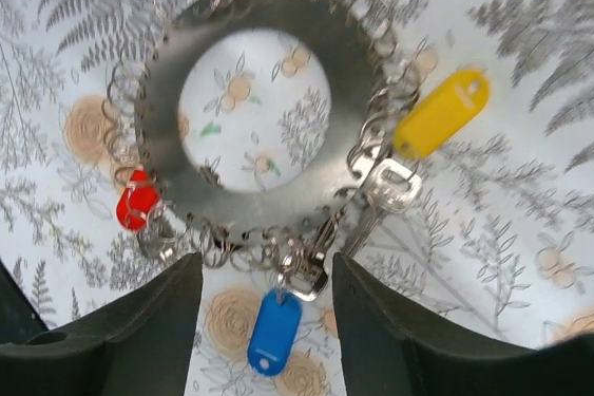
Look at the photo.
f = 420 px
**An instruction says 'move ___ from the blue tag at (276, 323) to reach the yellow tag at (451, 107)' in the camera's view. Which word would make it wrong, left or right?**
left

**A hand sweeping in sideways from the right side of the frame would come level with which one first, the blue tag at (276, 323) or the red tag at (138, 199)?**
the blue tag

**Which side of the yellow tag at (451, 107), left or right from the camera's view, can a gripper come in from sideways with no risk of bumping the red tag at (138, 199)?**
right

